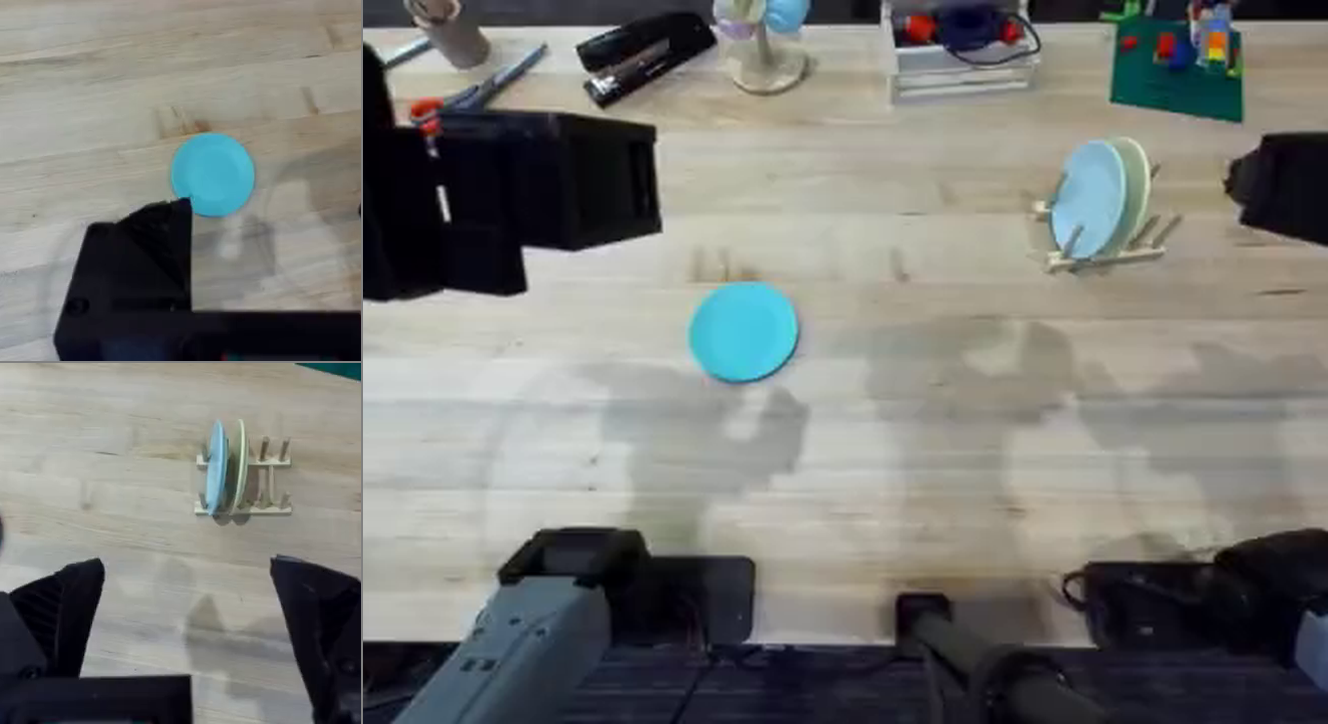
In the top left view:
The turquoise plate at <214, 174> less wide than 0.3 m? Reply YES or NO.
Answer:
YES.
